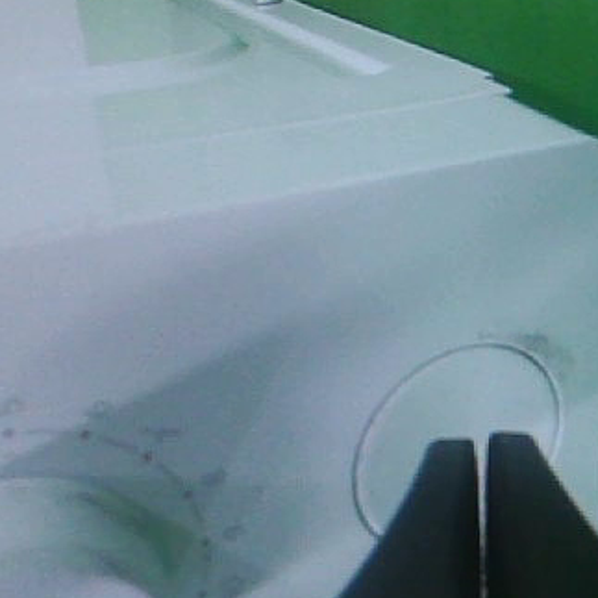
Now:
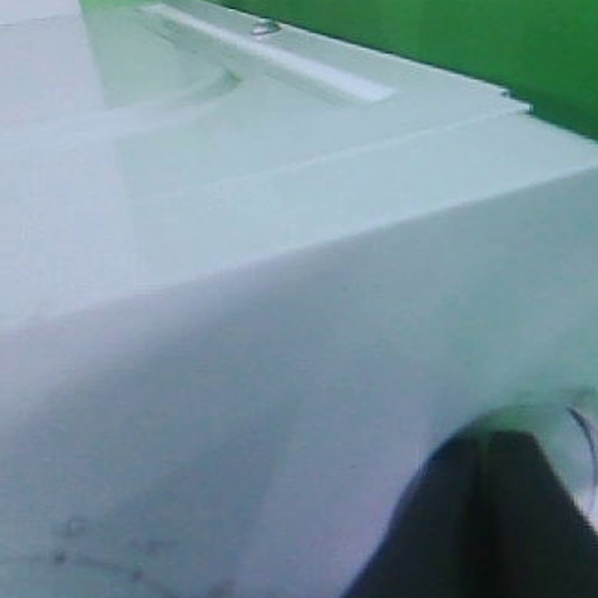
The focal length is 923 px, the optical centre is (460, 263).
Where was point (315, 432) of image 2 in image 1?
[307, 349]
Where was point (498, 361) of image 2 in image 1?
[466, 305]
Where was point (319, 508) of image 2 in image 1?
[304, 415]
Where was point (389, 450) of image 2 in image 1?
[368, 372]
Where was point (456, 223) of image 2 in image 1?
[440, 182]
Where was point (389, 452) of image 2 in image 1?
[367, 374]
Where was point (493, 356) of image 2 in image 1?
[462, 300]
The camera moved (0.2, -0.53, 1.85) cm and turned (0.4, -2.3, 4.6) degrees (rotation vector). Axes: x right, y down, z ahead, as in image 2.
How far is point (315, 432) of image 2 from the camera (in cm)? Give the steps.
Match in image 1: (307, 349)
Lens distortion: small
With the camera's turn undone = (307, 349) rotated by (-0.4, 2.3, -4.6) degrees = (352, 365)
Shift in y = 365 − 432 = -67 px
Pixels from centre = 365 − 263 = 102 px
Depth = (focal length × move down − pixels from centre × move ahead) ÷ shift = (923 × (-0.53) − 102 × 1.85) ÷ (-67) = (-489.19 − 188.7) ÷ (-67) = -677.89 ÷ (-67) = 10.1 cm
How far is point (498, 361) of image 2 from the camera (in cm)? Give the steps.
Match in image 1: (466, 305)
Lens distortion: small
With the camera's turn undone = (466, 305) rotated by (-0.4, 2.3, -4.6) degrees = (507, 309)
Shift in y = 309 − 361 = -52 px
Pixels from centre = 309 − 263 = 46 px
Depth = (focal length × move down − pixels from centre × move ahead) ÷ shift = (923 × (-0.53) − 46 × 1.85) ÷ (-52) = (-489.19 − 85.1) ÷ (-52) = -574.29 ÷ (-52) = 11.0 cm
